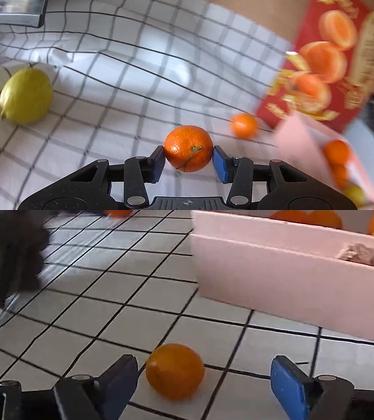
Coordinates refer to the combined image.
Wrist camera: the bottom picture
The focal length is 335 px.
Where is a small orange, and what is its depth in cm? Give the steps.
Location: (174, 370)
Edge pixels: (149, 356), (199, 386)
Size in pixels = sqrt((199 - 149)^2 + (386 - 356)^2) = 58 px
True size: about 3.0 cm
Depth = focal length * true size / size in pixels = 335 * 3.0 / 58 = 17.3 cm
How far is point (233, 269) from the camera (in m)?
0.21
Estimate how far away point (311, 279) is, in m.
0.18
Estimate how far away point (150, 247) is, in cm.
32.1
